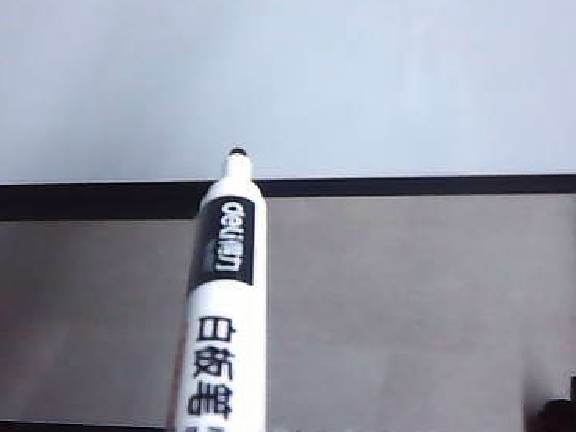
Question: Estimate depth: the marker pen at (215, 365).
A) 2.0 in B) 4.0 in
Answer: B

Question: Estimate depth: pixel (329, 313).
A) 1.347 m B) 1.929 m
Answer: A

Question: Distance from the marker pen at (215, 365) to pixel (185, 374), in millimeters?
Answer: 5 mm

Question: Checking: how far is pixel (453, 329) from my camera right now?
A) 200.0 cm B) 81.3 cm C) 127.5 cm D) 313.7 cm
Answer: C

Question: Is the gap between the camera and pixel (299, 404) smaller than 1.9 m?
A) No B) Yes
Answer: B

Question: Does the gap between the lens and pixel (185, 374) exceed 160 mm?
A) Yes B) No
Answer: B

